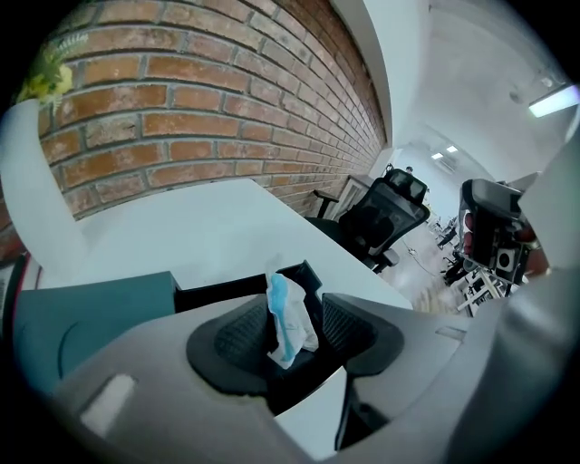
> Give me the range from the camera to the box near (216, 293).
approximately 13.4 cm
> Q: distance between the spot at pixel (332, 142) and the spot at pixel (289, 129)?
approximately 38.4 cm
